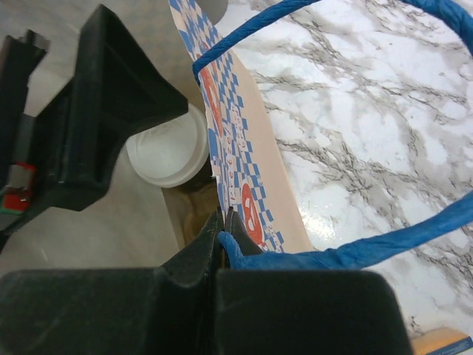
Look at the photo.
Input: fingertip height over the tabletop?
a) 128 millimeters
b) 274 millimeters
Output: b
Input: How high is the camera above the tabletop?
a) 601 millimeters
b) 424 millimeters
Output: b
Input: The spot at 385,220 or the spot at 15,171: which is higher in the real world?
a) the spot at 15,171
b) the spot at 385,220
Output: a
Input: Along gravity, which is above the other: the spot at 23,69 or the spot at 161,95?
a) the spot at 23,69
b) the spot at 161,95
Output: a
